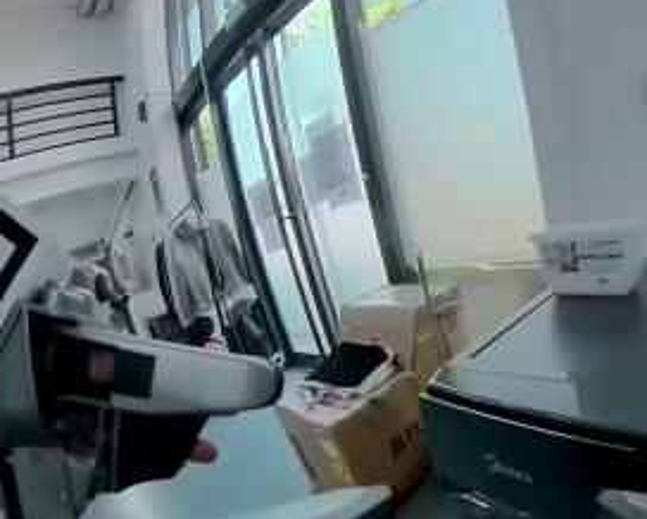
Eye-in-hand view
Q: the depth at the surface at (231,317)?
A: 3.007 meters
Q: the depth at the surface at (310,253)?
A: 2.437 meters
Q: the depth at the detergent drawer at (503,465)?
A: 0.224 meters
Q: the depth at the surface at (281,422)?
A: 1.367 meters
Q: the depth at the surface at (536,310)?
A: 0.398 meters
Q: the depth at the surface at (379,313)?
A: 1.377 meters
